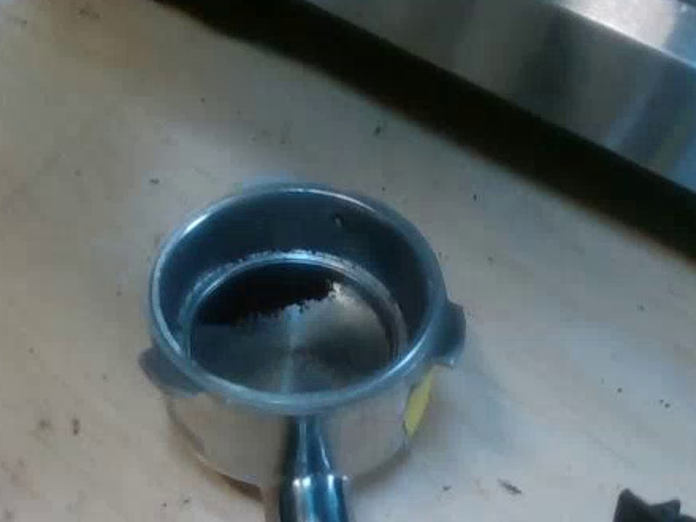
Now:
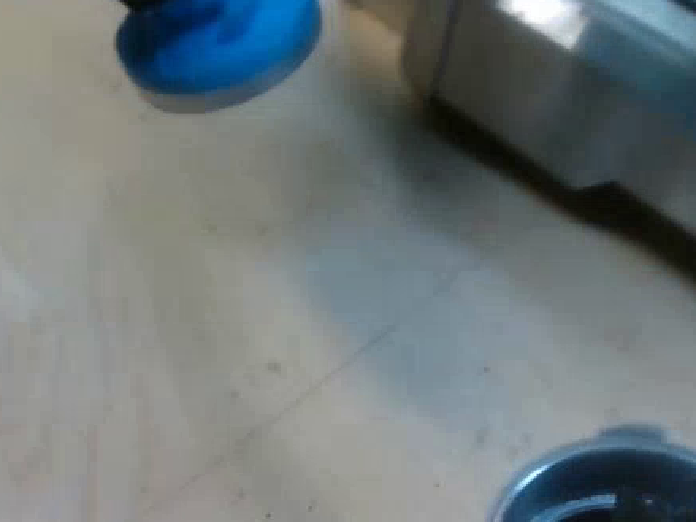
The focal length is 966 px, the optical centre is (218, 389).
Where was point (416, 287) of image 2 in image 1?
[80, 115]
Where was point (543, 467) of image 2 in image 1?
[194, 220]
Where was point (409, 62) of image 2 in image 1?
out of view
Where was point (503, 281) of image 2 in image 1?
[164, 98]
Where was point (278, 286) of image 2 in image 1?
out of view
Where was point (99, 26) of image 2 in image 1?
out of view
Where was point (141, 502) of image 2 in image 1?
out of view
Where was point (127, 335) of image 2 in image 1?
out of view
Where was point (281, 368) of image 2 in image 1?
out of view
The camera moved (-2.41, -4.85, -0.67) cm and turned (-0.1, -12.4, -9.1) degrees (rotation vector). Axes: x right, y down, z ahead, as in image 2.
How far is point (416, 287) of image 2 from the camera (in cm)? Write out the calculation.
In image 1: (80, 115)
Lens distortion: small
Without the rotation = (80, 115) rotated by (0.1, 12.4, 9.1) degrees = (334, 112)
Disparity in y = 112 − 287 = -175 px
Pixels from centre = 112 − 389 = -277 px
Depth = (focal length × move down − pixels from centre × move ahead) / disparity = (966 × (-4.85) − (-277) × (-0.67)) / (-175) = (-4685.1 − 185.59) / (-175) = -4870.69 / (-175) = 27.8 cm
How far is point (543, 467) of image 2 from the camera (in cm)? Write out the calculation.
In image 1: (194, 220)
Lens distortion: small
Without the rotation = (194, 220) rotated by (0.1, 12.4, 9.1) degrees = (433, 230)
Disparity in y = 230 − 467 = -237 px
Pixels from centre = 230 − 389 = -159 px
Depth = (focal length × move down − pixels from centre × move ahead) / disparity = (966 × (-4.85) − (-159) × (-0.67)) / (-237) = (-4685.1 − 106.53) / (-237) = -4791.63 / (-237) = 20.2 cm
